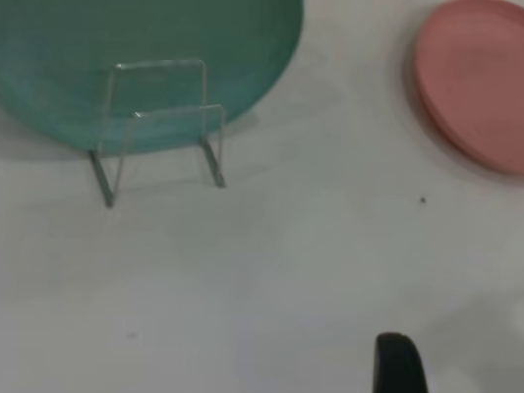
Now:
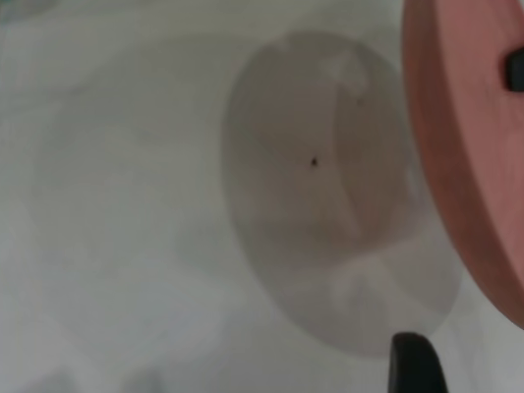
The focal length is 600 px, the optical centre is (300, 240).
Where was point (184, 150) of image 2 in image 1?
[329, 202]
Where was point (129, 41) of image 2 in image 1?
[296, 143]
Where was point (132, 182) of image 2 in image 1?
[297, 220]
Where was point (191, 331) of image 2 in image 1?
[333, 307]
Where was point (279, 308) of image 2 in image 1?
[395, 299]
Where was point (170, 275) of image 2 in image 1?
[320, 273]
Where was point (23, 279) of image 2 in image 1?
[238, 270]
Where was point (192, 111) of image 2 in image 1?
[334, 179]
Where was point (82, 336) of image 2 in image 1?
[268, 303]
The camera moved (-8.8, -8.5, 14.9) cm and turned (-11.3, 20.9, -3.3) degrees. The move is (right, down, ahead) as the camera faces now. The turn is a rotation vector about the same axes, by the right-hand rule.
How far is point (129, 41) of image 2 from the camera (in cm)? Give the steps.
Match in image 1: (296, 143)
Lens distortion: small
Corrected for the turn = (296, 143) rotated by (11.3, -20.9, 3.3) degrees = (69, -5)
Disparity in x = 69 - 129 = -60 px
Pixels from centre = 69 - 300 = -231 px
Depth = (focal length · move right - pixels from centre · move ahead) / disparity = (600 · (-8.8) - (-231) · 14.9) / (-60) = (-5280 - (-3441.9)) / (-60) = -1838.1 / (-60) = 30.6 cm
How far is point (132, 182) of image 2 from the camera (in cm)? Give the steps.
Match in image 1: (297, 220)
Lens distortion: small
Corrected for the turn = (297, 220) rotated by (11.3, -20.9, 3.3) degrees = (68, 85)
Disparity in y = 85 - 182 = -97 px
Pixels from centre = 85 - 240 = -155 px
Depth = (focal length · move down - pixels from centre · move ahead) / disparity = (600 · (-8.5) - (-155) · 14.9) / (-97) = (-5100 - (-2309.5)) / (-97) = -2790.5 / (-97) = 28.8 cm
